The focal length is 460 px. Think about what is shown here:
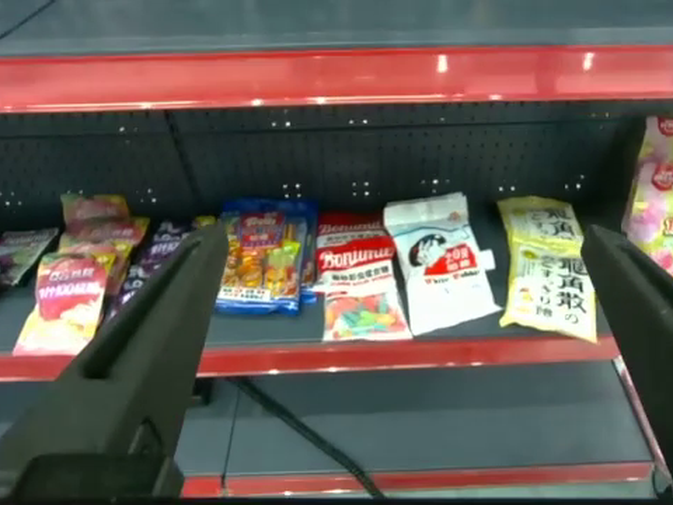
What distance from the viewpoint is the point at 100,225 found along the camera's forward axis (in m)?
0.829

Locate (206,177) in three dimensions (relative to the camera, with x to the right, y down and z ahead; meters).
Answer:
(-0.218, -0.127, 0.806)

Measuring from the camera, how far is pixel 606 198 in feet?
2.670

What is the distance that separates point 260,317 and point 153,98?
379mm

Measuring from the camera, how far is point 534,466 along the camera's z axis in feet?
2.891

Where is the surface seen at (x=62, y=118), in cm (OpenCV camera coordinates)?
(-41.7, -20.5, 74.2)

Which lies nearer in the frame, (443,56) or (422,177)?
(443,56)

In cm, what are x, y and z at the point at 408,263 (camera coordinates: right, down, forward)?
(11.1, 1.6, 69.1)

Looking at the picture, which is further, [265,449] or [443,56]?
[265,449]

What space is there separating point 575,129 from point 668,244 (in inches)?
9.16

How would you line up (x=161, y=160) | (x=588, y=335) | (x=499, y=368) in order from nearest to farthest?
(x=588, y=335) < (x=161, y=160) < (x=499, y=368)

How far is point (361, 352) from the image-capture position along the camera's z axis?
64.9cm

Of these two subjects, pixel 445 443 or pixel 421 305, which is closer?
pixel 421 305

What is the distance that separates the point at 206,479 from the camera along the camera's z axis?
3.031 ft

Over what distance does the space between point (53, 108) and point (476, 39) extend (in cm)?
33.1

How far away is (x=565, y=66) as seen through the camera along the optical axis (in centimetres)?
34.6

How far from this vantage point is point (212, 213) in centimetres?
85.8

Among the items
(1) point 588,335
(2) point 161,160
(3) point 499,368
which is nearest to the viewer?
(1) point 588,335

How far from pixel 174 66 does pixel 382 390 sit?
81.1 cm

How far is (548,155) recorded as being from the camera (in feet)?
2.492

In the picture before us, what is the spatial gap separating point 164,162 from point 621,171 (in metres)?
0.789

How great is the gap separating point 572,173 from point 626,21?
0.471 m

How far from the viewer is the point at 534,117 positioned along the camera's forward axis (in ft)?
2.335
